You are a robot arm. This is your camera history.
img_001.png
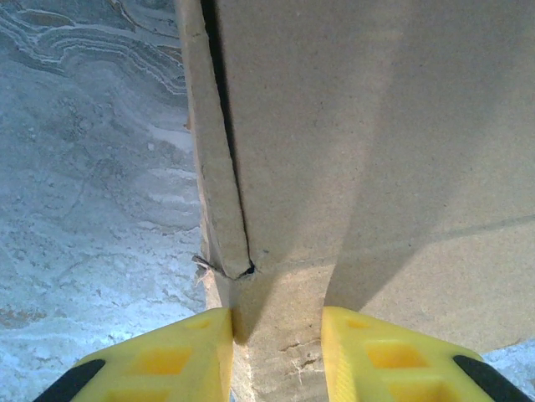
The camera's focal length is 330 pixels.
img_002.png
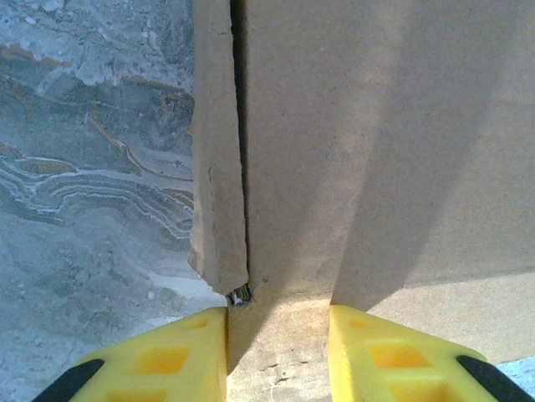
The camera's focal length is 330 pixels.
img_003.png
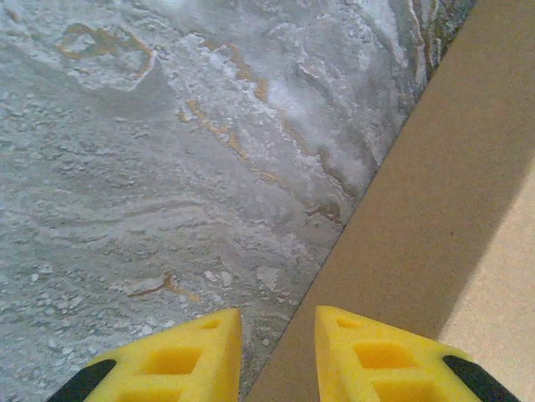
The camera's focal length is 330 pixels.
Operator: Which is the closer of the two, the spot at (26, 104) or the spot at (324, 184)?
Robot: The spot at (26, 104).
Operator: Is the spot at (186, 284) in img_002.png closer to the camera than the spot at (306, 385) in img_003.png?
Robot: No.
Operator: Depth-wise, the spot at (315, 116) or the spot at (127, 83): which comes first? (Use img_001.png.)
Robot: The spot at (315, 116).
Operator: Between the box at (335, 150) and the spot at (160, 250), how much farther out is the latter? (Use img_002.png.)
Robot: Roughly 36 millimetres.
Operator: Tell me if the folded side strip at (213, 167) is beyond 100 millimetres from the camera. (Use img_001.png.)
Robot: No.
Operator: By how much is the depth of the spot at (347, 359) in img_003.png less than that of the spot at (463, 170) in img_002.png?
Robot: 39 millimetres.
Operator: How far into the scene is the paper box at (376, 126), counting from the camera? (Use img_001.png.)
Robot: Roughly 83 millimetres.
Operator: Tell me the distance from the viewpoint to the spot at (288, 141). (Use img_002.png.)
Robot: Roughly 82 millimetres.
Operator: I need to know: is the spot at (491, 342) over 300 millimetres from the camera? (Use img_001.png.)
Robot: No.
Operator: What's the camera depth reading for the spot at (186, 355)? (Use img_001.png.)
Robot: Roughly 69 millimetres.
